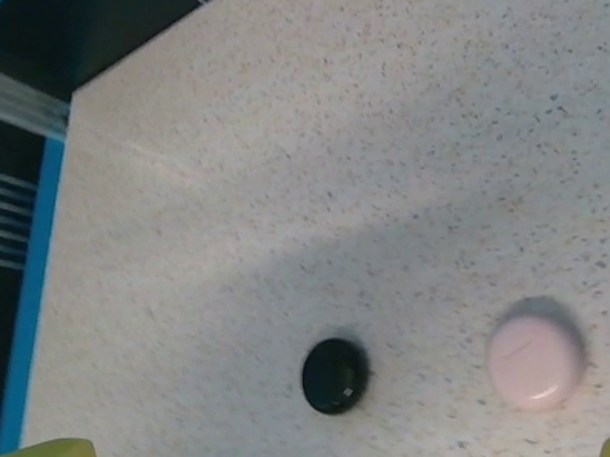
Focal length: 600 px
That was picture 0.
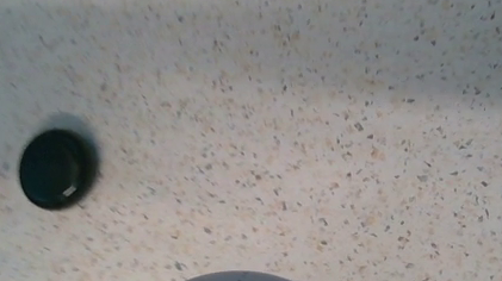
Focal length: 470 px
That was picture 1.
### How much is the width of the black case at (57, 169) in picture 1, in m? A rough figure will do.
Around 0.05 metres

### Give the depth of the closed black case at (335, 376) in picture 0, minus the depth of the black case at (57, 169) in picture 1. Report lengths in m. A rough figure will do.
0.11 metres

